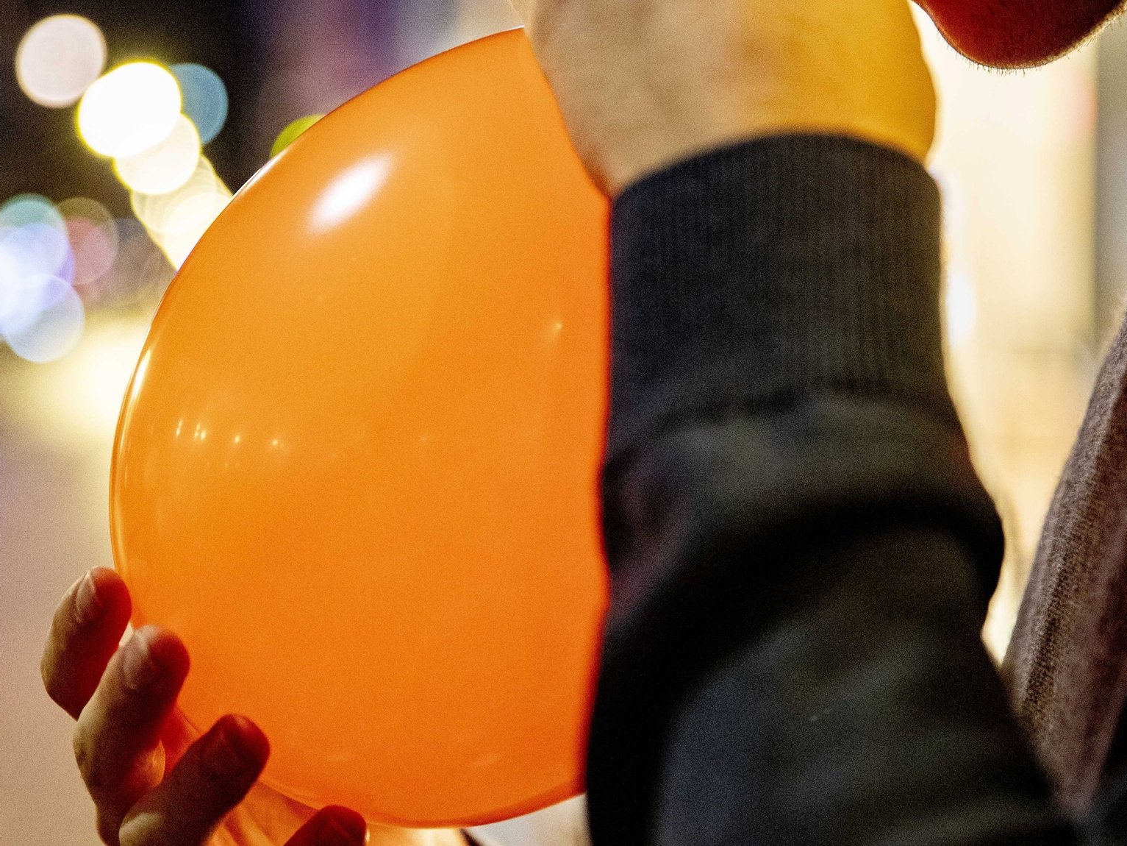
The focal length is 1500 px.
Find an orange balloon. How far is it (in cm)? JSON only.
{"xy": [390, 453], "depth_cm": 45.6}
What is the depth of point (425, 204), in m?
0.48
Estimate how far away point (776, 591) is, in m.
0.33
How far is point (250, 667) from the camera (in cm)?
47.5
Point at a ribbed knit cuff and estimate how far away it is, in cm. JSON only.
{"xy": [773, 283], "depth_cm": 34.3}
